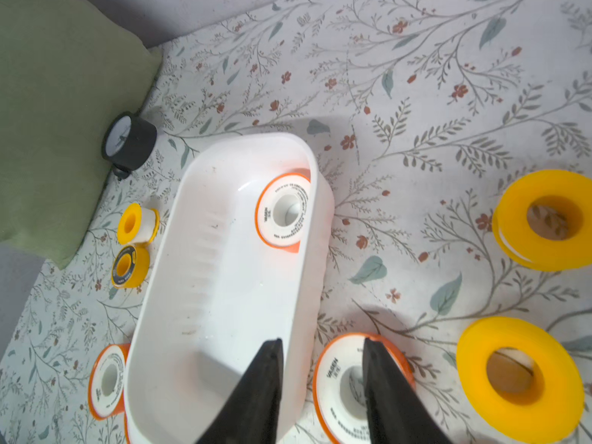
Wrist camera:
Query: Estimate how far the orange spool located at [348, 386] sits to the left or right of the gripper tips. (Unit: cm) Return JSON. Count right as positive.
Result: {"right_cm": 2.0}
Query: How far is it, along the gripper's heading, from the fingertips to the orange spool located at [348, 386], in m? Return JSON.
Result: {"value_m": 0.059}
